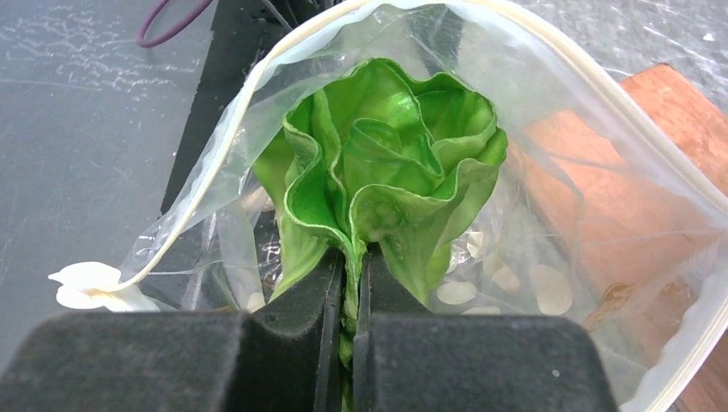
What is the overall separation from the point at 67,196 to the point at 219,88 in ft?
0.575

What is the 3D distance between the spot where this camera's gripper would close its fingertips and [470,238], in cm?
20.0

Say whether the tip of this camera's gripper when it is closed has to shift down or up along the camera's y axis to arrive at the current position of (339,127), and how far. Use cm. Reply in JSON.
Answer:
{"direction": "up", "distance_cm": 4.8}

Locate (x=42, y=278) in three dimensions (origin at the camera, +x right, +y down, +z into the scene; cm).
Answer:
(-28.0, 6.3, 31.4)

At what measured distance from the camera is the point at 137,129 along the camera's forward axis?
373 millimetres

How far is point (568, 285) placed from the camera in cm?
30.9

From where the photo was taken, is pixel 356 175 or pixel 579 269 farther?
pixel 579 269

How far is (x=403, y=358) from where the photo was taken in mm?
31

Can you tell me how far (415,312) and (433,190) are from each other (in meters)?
0.059

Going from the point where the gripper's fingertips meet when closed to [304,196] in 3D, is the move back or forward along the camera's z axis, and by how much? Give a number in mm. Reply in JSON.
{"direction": "back", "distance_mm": 30}

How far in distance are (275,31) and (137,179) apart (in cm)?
22.0

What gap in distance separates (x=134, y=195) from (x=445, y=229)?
1.058 ft

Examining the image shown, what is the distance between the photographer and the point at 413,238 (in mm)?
131

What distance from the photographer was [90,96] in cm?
39.1

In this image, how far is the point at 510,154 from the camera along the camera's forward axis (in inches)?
13.55

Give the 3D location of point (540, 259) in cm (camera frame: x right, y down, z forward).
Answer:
(14.6, 4.8, 31.8)

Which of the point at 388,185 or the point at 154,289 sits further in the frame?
the point at 154,289

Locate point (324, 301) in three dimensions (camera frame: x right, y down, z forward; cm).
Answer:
(-1.1, 2.3, 8.6)

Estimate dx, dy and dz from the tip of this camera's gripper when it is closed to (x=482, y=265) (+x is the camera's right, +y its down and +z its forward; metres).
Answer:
(0.101, 0.034, 0.167)

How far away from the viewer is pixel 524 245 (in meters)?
0.323

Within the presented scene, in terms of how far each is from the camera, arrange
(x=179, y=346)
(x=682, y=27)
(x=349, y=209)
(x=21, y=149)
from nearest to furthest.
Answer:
(x=179, y=346) → (x=349, y=209) → (x=21, y=149) → (x=682, y=27)

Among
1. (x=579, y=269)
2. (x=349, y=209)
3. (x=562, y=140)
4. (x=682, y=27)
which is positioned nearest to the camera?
(x=349, y=209)

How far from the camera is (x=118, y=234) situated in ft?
1.077

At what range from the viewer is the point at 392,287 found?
0.096 metres

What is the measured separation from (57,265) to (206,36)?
0.279m

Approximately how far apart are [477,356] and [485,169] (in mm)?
112

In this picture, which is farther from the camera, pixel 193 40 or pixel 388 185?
pixel 193 40
